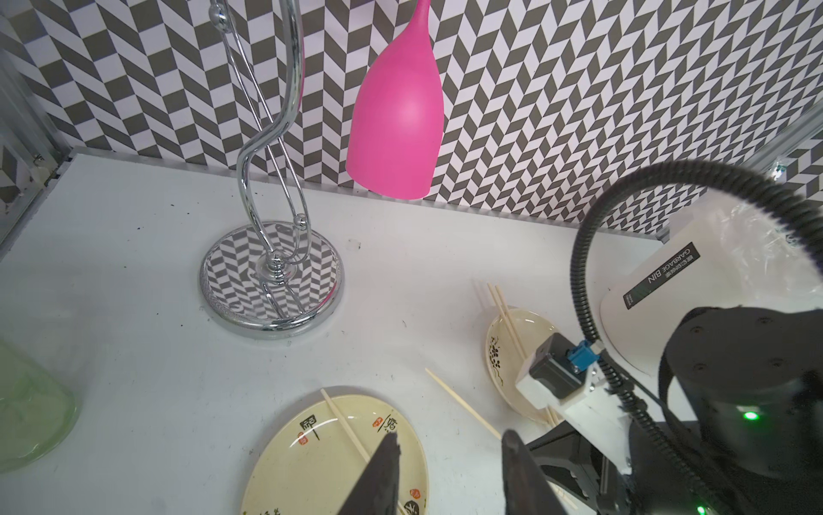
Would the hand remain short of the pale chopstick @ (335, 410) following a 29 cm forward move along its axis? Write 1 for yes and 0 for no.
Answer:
0
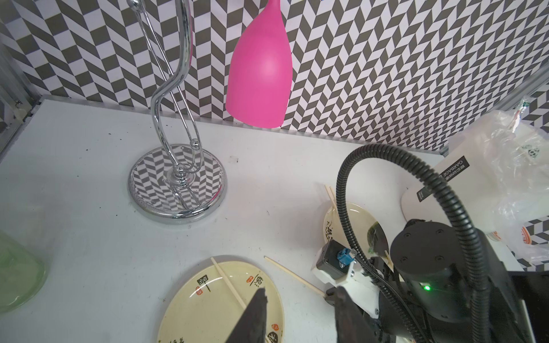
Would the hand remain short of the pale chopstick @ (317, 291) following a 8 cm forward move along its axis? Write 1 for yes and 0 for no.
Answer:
1
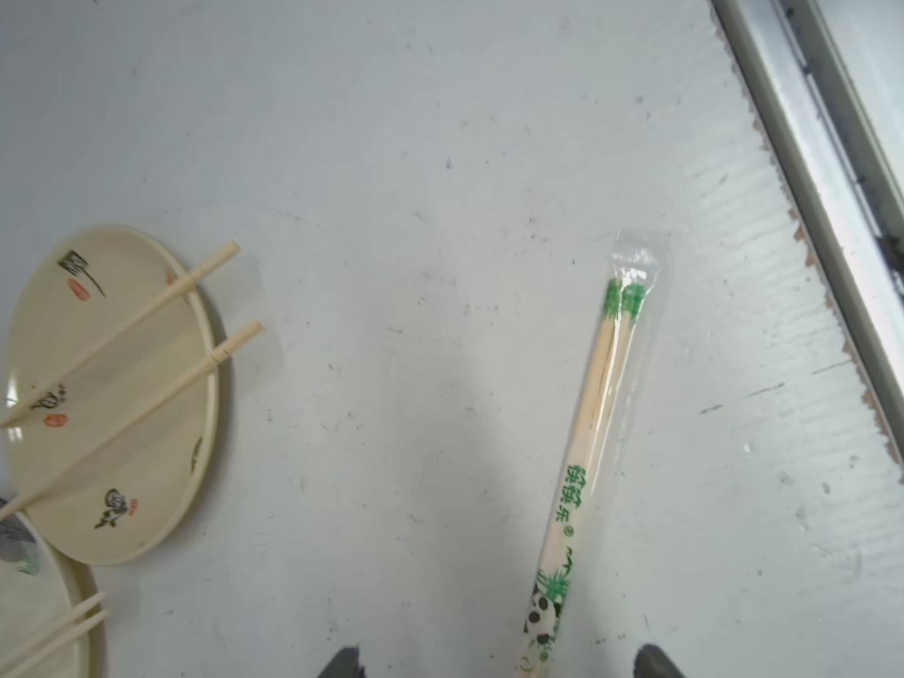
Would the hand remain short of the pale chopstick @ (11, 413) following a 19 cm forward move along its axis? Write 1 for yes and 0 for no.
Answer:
0
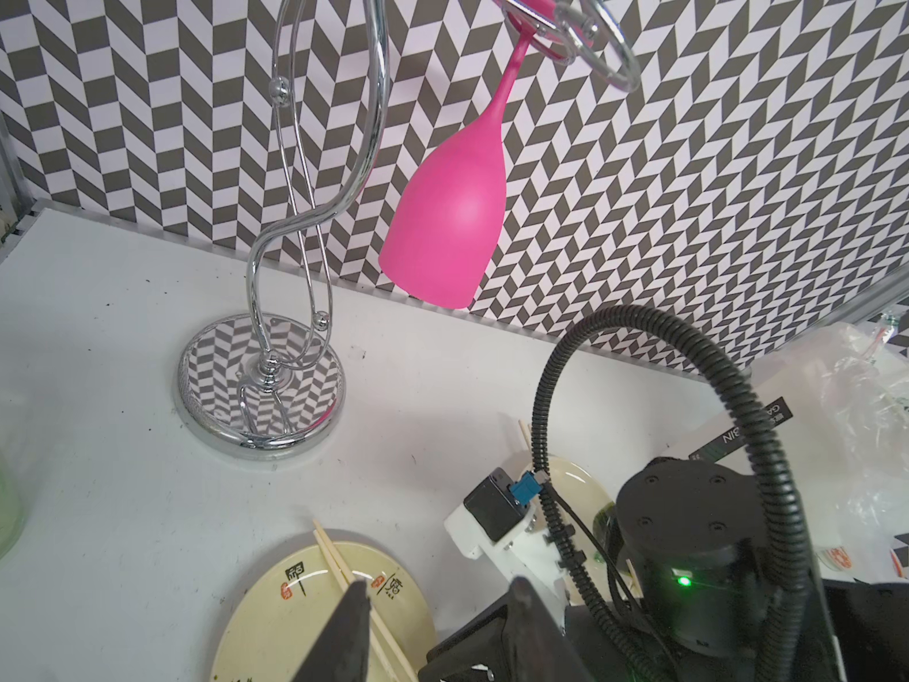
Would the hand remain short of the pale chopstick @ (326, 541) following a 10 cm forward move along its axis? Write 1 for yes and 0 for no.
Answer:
1
